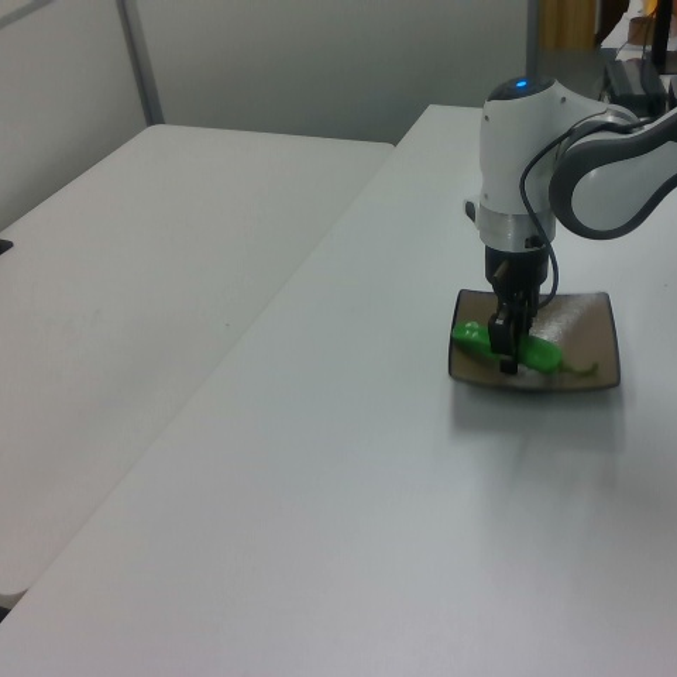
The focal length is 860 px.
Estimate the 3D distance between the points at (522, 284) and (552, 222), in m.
0.080
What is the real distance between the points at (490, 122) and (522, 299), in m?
0.228
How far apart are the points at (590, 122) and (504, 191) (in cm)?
11.4
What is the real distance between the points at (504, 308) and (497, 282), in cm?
3.2
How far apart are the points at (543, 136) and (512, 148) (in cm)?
3.4
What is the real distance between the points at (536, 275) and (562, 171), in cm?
18.1
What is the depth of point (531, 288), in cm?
100.4
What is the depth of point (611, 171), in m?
0.815
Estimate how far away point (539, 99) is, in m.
0.880
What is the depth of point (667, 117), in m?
0.807
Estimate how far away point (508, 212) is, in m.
0.949
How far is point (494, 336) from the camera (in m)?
1.021
